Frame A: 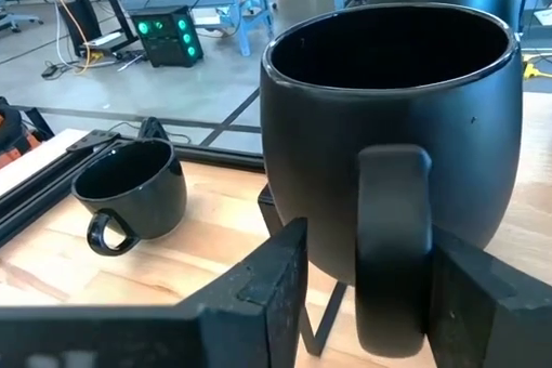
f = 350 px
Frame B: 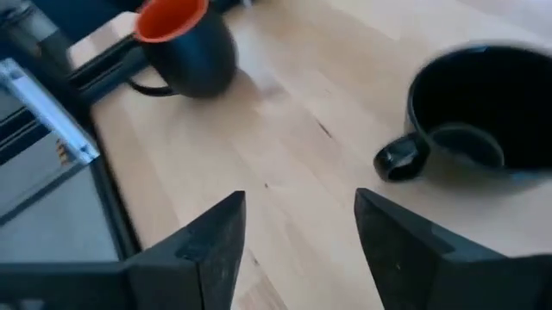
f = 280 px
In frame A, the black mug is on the left.
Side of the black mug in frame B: right.
